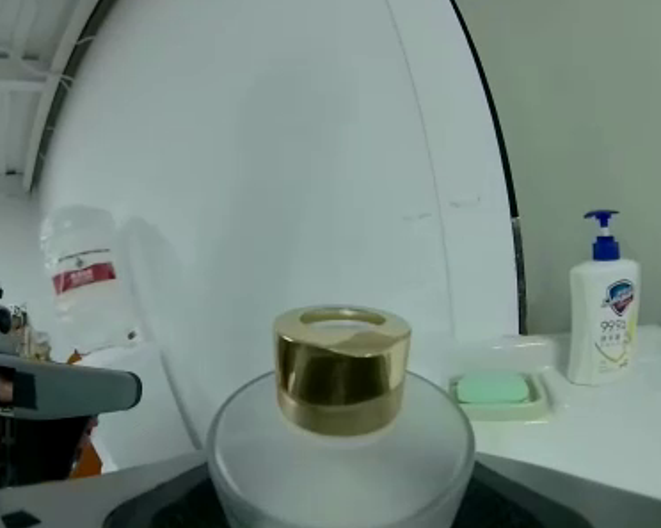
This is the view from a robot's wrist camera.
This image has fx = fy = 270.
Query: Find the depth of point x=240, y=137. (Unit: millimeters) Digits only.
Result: 539
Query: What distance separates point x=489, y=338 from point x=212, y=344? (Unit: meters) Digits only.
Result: 0.639
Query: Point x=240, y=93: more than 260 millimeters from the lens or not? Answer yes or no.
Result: yes
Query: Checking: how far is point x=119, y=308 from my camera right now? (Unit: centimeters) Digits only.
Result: 79.1
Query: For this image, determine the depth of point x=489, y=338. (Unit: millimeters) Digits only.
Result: 343
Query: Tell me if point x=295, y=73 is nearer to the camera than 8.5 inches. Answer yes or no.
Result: no
